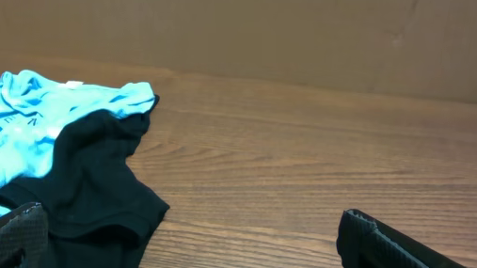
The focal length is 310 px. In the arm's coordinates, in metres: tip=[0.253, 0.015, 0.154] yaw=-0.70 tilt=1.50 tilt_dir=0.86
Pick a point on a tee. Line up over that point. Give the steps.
Tee: pixel (5, 134)
Spot straight below the gripper: below the picture
Offset right in the picture ≈ -0.192 m
Offset up in the picture ≈ 0.209 m
Picture right, in the arm's axes = (cos(yaw), sin(yaw)) = (cos(-0.70), sin(-0.70)) = (0.765, -0.644)
Picture up, in the arm's axes = (-sin(yaw), cos(yaw)) = (0.644, 0.765)
Move = offset right · picture right + offset up · picture up = -0.192 · (0.765, -0.644) + 0.209 · (0.644, 0.765) = (-0.012, 0.284) m
Goal = tip + move = (0.253, 0.015) + (-0.012, 0.284) = (0.241, 0.299) m
Length of the move = √((-0.012)² + 0.284²) = 0.284 m
Lined up before moving (within 0.02 m)? 0.284 ≥ 0.02, so no
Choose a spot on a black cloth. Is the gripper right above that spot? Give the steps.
Black cloth: pixel (96, 181)
Spot straight below the gripper: below the picture
Offset right in the picture ≈ -0.081 m
Offset up in the picture ≈ 0.163 m
Picture right, in the arm's axes = (cos(yaw), sin(yaw)) = (cos(-0.70), sin(-0.70)) = (0.765, -0.644)
Picture up, in the arm's axes = (-sin(yaw), cos(yaw)) = (0.644, 0.765)
Move = offset right · picture right + offset up · picture up = -0.081 · (0.765, -0.644) + 0.163 · (0.644, 0.765) = (0.043, 0.177) m
Goal = tip + move = (0.253, 0.015) + (0.043, 0.177) = (0.296, 0.192) m
Length of the move = √(0.043² + 0.177²) = 0.182 m
Lined up (within 0.02 m)? 0.182 ≥ 0.02, so no
